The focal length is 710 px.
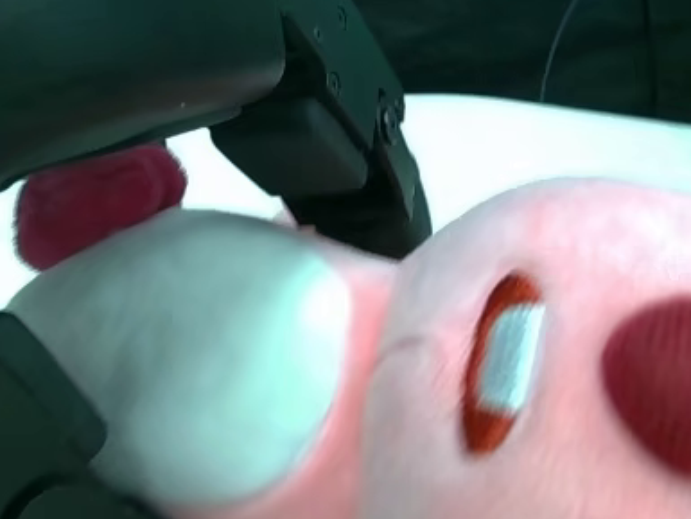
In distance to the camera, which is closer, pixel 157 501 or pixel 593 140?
pixel 157 501

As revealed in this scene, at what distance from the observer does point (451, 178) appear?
0.40m

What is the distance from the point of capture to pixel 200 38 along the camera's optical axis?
0.263 ft

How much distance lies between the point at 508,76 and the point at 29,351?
72.6 centimetres

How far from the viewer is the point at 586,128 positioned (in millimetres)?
481

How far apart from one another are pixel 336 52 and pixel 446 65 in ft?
2.10

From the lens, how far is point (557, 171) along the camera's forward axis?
1.410 feet

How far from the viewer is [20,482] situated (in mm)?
79

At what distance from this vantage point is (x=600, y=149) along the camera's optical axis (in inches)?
18.16

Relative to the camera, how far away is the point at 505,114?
1.566 feet

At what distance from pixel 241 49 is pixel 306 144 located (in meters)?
0.04

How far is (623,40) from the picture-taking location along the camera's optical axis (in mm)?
736

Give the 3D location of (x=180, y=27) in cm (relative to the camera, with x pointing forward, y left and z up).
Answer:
(7.8, 1.8, 2.6)

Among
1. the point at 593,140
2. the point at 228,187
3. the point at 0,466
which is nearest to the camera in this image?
the point at 0,466

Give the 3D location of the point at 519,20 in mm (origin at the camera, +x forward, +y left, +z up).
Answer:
(716, -170, 235)

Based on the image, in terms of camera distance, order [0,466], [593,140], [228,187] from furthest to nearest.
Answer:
1. [593,140]
2. [228,187]
3. [0,466]

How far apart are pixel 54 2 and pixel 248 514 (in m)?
0.06

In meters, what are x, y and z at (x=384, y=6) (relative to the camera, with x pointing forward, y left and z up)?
(0.698, -0.037, 0.246)

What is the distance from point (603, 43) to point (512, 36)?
9.5 centimetres

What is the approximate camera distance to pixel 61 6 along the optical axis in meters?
0.07

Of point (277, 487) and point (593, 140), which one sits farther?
point (593, 140)

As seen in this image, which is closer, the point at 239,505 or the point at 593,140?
the point at 239,505

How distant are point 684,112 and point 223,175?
2.011 feet
